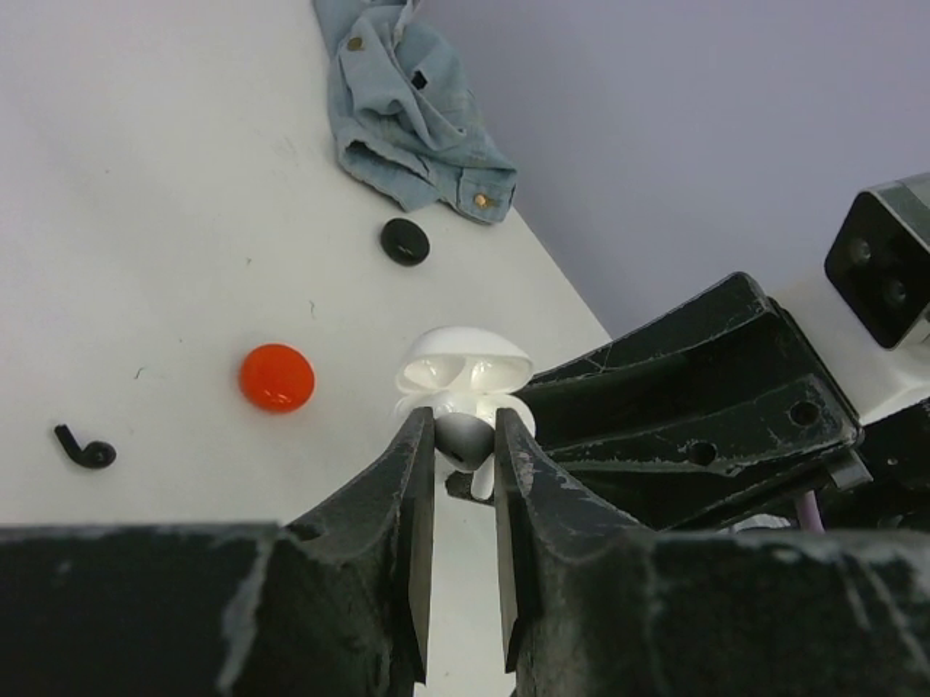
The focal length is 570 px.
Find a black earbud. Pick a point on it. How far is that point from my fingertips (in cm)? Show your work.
Where the fingertips would meet: at (464, 420), depth ≈ 14.9 cm
Black earbud: at (98, 456), depth ≈ 29.4 cm
Ahead = object depth − fingertip depth = 29.4 − 14.9 = 14.5 cm
Right of the fingertips ≈ -19.5 cm
Down from the fingertips ≈ 3.8 cm
Straight-line distance = √(ahead² + right² + down²) = √(14.5² + (-19.5)² + 3.8²) = 24.6 cm
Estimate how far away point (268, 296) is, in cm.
42.0
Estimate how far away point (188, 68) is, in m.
0.487
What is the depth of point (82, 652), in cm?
3.0
